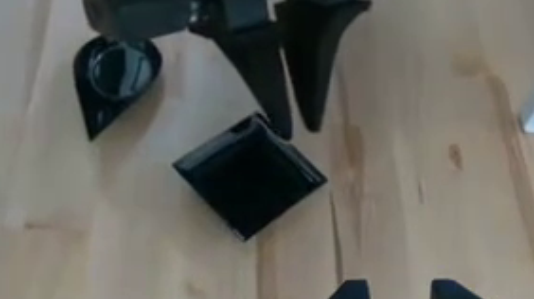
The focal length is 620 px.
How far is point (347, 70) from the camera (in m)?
0.417
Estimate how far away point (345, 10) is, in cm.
31.3
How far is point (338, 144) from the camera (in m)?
0.385
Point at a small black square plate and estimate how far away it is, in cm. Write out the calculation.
Pixel: (247, 171)
Opposite edges: (214, 138), (285, 209)
Size in the image = √((285 − 214)² + (209 − 138)²) = 100 px
Physical size ≈ 5.9 cm
Depth = focal length × physical size ÷ size in the image = 620 × 5.9 ÷ 100 = 36.6 cm
